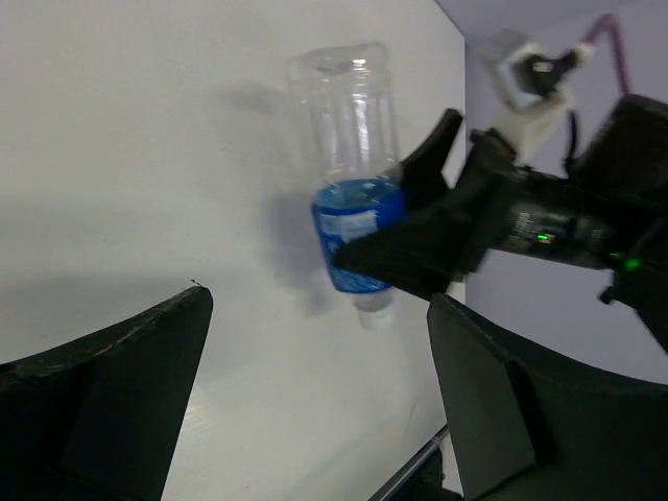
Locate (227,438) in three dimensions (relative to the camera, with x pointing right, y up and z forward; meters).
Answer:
(-0.083, -0.143, 0.317)

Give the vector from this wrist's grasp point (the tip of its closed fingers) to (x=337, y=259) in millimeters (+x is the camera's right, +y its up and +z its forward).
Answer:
(8, 13, 124)

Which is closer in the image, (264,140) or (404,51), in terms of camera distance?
(264,140)

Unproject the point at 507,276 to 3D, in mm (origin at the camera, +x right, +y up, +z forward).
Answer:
(329, -41, 773)

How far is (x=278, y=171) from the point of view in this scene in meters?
0.36

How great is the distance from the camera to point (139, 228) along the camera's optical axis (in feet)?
0.85

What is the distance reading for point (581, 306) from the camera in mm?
706

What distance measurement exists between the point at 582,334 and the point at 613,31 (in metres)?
0.50

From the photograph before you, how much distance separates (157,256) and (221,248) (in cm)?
5.3

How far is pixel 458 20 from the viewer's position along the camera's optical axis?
2.312ft

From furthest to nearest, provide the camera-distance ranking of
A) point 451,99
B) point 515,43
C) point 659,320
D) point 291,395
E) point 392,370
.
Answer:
point 451,99
point 392,370
point 291,395
point 659,320
point 515,43

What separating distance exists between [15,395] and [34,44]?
22.9 cm

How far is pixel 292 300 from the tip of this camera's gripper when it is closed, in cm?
23.1

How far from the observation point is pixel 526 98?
0.787 ft

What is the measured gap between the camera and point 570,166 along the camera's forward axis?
0.932ft

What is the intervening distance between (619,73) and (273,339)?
2.304 feet

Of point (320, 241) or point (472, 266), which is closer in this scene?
point (472, 266)

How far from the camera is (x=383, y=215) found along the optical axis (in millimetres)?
266

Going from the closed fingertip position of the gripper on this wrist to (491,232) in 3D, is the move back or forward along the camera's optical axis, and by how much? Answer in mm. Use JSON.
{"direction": "forward", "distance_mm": 95}

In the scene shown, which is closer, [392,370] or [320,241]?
[320,241]

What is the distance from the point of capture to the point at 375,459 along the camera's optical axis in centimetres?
50.3

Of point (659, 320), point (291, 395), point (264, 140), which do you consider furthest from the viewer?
point (291, 395)

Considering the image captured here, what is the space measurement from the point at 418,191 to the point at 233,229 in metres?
0.15

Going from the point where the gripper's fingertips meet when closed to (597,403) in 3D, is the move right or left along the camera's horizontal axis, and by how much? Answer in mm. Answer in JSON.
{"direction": "right", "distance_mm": 41}

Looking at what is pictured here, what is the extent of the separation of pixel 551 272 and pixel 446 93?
367 mm

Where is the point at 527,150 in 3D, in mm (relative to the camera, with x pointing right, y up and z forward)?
(121, 65, 255)

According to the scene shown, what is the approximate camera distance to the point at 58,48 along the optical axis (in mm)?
221
